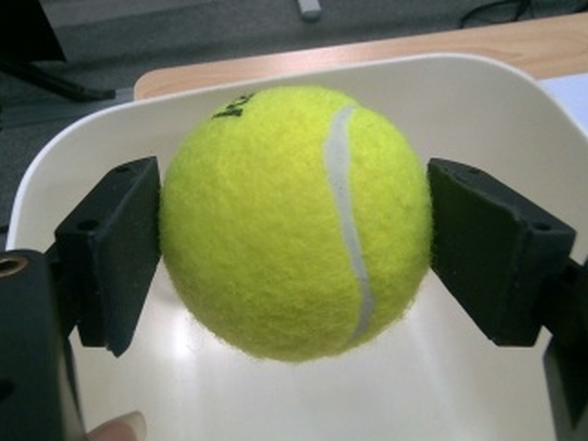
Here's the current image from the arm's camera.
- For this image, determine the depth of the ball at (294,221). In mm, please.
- Close to 66 millimetres.
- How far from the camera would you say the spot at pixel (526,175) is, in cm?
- Estimated at 15.6 centimetres.
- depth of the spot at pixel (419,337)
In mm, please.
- It's about 240 millimetres away.
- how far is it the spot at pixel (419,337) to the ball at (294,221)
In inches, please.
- I get 7.9 inches.
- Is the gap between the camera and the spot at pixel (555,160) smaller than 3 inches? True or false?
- False
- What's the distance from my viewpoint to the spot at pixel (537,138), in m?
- Estimated at 0.148 metres.
